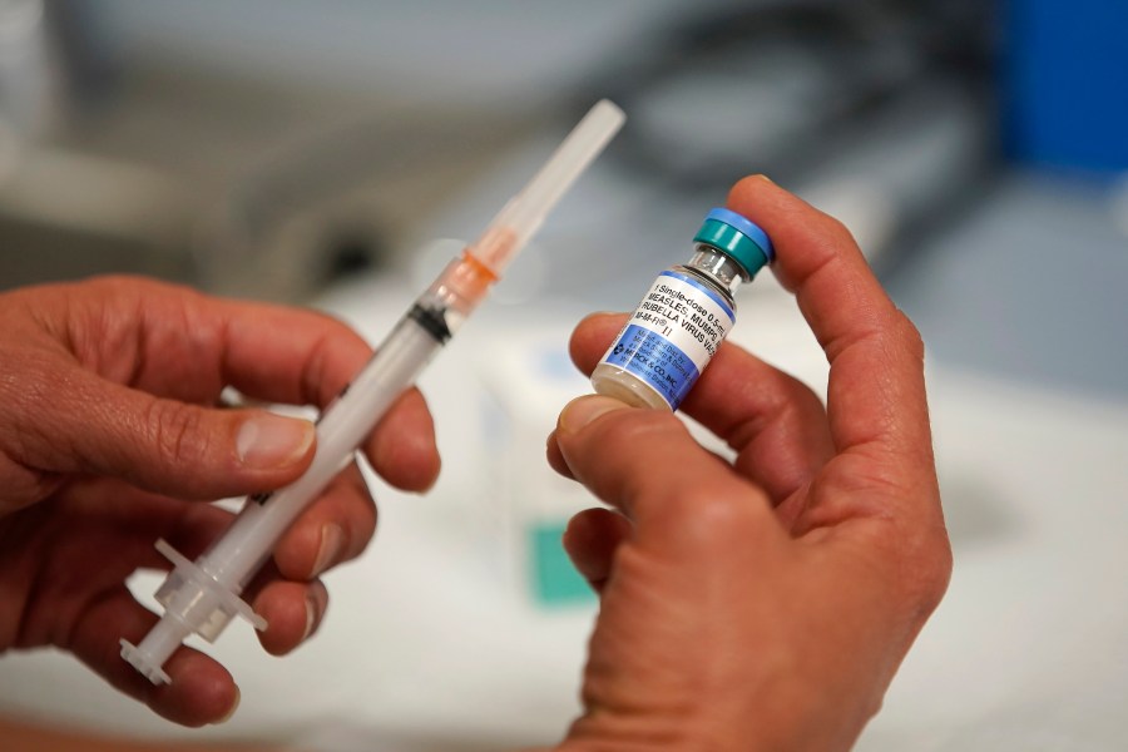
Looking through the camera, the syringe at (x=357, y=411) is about 12.2 inches away.
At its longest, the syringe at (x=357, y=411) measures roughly 5.4 inches.
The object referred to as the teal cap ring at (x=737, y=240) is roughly 0.5 inches long.
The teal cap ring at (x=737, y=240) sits 10.7 inches from the camera.
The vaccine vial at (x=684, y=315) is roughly 0.6 inches across.
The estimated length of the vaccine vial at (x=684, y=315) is 1.4 inches.
